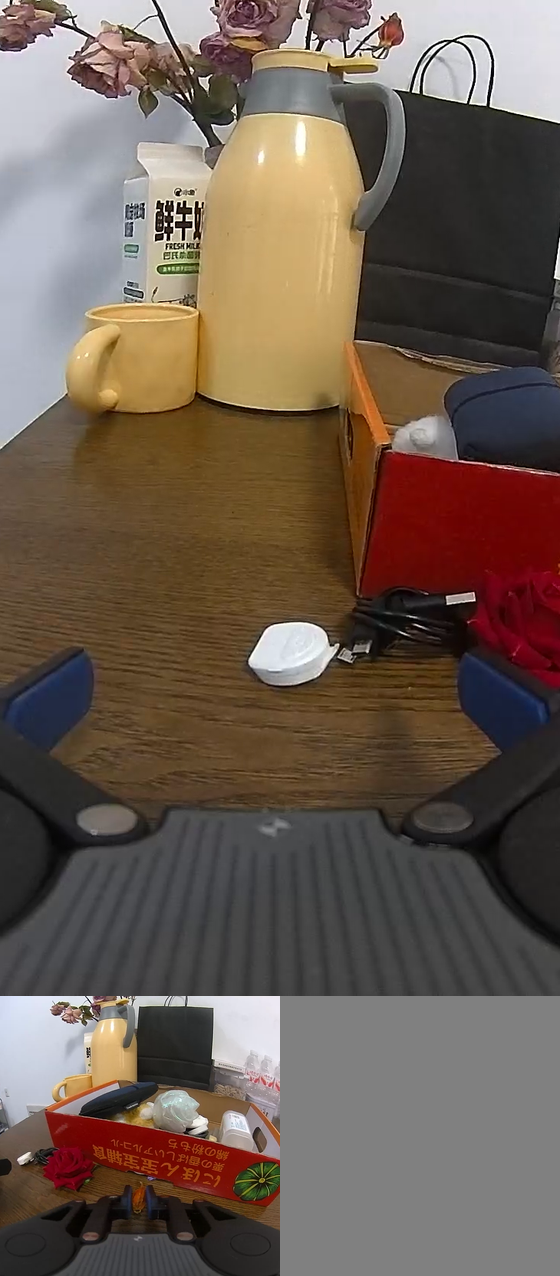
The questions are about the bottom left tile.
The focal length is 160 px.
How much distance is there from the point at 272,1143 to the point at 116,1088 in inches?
13.55

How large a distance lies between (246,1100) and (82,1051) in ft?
2.461

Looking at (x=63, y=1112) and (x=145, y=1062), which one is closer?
(x=63, y=1112)

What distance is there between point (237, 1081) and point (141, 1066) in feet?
1.051

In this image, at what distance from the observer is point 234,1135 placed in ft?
0.548

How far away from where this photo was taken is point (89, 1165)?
0.189 m

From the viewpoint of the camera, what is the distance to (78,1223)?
0.067 m

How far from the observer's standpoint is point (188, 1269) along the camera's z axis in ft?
0.112

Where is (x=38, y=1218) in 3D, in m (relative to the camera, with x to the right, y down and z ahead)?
(-0.048, 0.038, 0.057)

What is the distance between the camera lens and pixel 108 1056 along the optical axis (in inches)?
15.52

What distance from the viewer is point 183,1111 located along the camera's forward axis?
0.202 metres

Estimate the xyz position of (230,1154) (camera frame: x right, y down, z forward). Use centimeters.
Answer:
(8.4, 1.6, 13.1)

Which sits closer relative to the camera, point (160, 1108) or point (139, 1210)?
point (139, 1210)

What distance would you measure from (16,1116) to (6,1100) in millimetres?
248

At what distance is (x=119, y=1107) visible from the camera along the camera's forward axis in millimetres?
199

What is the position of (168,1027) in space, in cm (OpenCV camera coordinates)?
(9.4, -35.6, 43.2)

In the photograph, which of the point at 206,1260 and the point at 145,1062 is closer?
the point at 206,1260

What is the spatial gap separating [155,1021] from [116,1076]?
0.820 feet

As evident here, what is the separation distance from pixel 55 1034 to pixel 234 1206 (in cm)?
103.0

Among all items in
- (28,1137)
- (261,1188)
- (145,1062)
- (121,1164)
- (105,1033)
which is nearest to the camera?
(261,1188)

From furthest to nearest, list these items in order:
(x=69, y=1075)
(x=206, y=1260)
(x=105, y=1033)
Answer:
(x=69, y=1075), (x=105, y=1033), (x=206, y=1260)

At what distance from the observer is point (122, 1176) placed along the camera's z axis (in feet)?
0.630

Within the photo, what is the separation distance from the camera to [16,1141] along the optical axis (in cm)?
27.0
